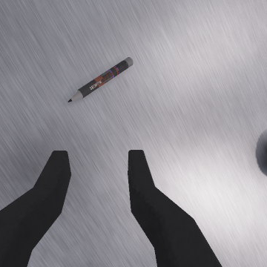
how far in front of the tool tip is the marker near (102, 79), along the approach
Roughly 6.0 in.
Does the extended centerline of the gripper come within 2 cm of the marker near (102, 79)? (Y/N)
Y
